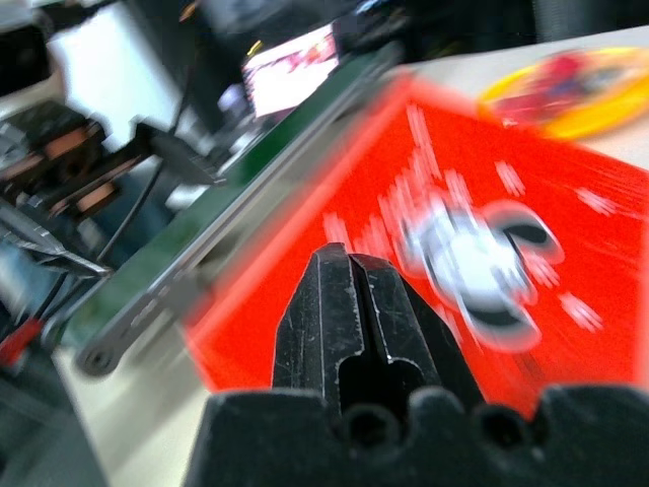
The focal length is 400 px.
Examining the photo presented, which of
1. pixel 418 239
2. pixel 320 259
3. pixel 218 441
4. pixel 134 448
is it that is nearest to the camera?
pixel 218 441

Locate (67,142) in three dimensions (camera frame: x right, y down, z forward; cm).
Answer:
(-13.4, -5.3, 21.0)

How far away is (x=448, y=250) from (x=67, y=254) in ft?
0.57

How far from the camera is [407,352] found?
0.06 m

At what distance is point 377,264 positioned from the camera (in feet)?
0.28

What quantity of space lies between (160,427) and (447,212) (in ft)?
0.99

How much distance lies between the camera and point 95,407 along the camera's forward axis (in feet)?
1.28

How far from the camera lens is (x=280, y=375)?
0.221ft

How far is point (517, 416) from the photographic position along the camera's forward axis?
5.5 centimetres

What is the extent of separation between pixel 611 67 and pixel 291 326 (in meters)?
0.51

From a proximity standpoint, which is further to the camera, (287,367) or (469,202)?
(469,202)

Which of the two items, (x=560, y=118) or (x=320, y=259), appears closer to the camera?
(x=320, y=259)

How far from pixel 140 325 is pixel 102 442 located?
0.347ft

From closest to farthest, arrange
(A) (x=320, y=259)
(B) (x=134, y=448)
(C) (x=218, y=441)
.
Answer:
1. (C) (x=218, y=441)
2. (A) (x=320, y=259)
3. (B) (x=134, y=448)

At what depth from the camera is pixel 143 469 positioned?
12.36 inches

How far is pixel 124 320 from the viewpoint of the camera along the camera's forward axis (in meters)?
0.37

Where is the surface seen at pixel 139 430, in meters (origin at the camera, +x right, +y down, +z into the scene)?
(-0.158, 0.164, 0.347)

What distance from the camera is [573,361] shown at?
159 millimetres

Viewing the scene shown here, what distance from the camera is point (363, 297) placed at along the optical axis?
0.08 metres

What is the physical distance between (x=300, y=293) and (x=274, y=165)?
415mm

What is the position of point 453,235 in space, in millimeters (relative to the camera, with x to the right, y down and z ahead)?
(60, -3, 179)

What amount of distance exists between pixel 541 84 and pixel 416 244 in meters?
0.37
